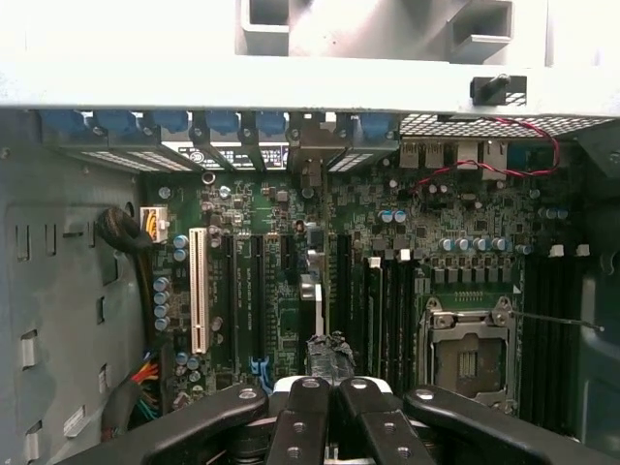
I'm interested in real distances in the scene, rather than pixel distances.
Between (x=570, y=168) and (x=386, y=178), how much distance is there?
0.142 meters

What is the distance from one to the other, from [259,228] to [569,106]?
0.637ft

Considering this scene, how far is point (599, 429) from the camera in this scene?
0.279m

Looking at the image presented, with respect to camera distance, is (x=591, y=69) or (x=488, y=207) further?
(x=488, y=207)

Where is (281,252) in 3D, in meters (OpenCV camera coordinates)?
(-0.020, 0.011, 0.271)

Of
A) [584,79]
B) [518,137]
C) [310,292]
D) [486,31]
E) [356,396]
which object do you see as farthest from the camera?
[486,31]

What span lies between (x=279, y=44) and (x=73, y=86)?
17.5 centimetres

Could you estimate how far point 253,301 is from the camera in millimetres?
274

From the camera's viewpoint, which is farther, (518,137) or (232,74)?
(518,137)

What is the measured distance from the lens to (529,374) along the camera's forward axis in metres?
0.292

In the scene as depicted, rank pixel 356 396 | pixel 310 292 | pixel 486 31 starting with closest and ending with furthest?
pixel 356 396
pixel 310 292
pixel 486 31

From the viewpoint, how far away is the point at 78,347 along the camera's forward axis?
187mm

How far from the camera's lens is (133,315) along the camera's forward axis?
0.253m

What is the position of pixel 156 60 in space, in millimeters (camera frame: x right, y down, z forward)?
(-47, -55, 118)

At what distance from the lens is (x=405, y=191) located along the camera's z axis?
276 millimetres

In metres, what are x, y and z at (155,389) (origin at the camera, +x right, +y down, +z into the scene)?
(-0.102, 0.101, 0.250)

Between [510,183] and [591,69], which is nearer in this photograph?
[591,69]

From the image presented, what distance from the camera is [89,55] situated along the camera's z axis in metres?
0.116

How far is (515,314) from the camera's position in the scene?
0.287m

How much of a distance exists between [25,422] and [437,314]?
9.67 inches

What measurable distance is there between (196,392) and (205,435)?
20.9cm

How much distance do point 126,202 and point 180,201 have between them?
0.036 metres

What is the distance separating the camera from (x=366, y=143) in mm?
166
